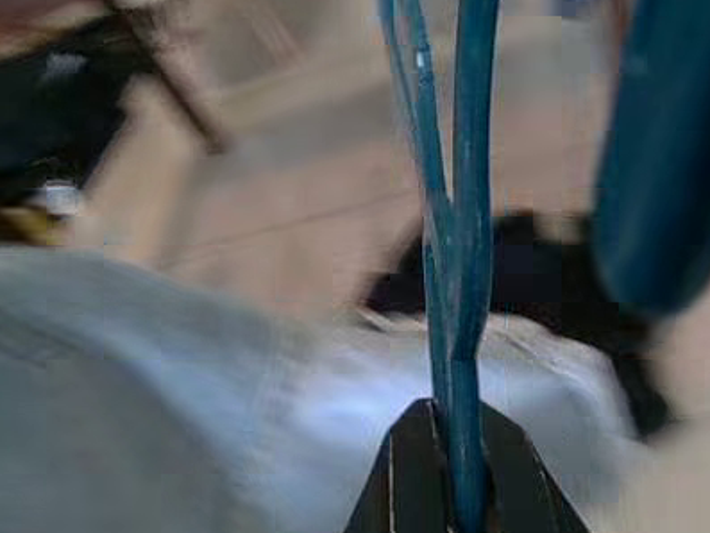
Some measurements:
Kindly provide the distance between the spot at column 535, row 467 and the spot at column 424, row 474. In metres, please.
Taking depth into account, the spot at column 535, row 467 and the spot at column 424, row 474 are 0.013 m apart.
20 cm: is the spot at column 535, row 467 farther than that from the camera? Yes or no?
No.
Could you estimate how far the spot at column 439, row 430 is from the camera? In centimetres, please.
The z-distance from the camera to the spot at column 439, row 430 is 8.9 cm.
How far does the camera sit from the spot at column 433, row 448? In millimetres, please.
From where the picture was taken, the spot at column 433, row 448 is about 85 mm away.
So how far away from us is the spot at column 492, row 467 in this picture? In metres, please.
Measured from the camera, the spot at column 492, row 467 is 0.081 m away.
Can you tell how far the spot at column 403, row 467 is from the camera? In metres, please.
The spot at column 403, row 467 sits 0.081 m from the camera.
